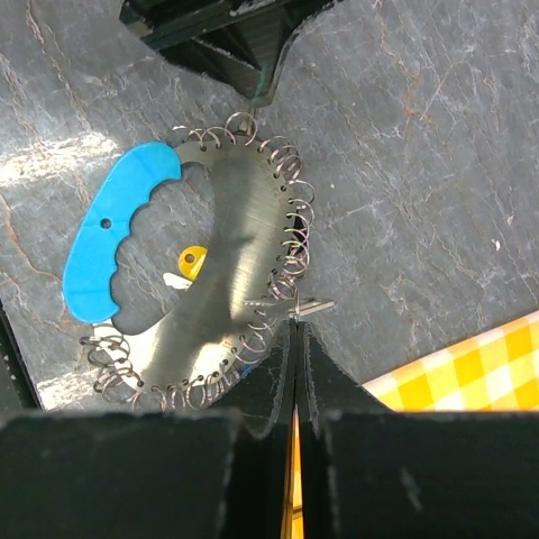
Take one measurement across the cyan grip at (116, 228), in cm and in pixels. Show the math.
Physical span ~ 11.5 cm
Edges: (76, 317), (156, 143)
Span in pixels = sqrt((156 - 76)**2 + (317 - 143)**2) = 192 px
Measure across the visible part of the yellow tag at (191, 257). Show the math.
Physical span ~ 2.1 cm
Edges: (184, 276), (197, 246)
Span in pixels = sqrt((197 - 184)**2 + (276 - 246)**2) = 33 px
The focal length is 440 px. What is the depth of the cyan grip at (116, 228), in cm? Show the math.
Distance = focal length * physical span / span in pixels = 440 * 11.5 / 192 = 26.4 cm
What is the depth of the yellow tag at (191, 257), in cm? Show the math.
Distance = focal length * physical span / span in pixels = 440 * 2.1 / 33 = 28.0 cm
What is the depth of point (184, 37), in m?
0.180
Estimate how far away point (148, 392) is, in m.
0.274
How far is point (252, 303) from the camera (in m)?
0.294
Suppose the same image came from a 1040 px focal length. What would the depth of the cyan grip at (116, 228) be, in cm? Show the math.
Distance = focal length * physical span / span in pixels = 1040 * 11.5 / 192 = 62.3 cm
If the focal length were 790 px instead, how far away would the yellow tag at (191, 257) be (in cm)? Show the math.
Distance = focal length * physical span / span in pixels = 790 * 2.1 / 33 = 50.3 cm
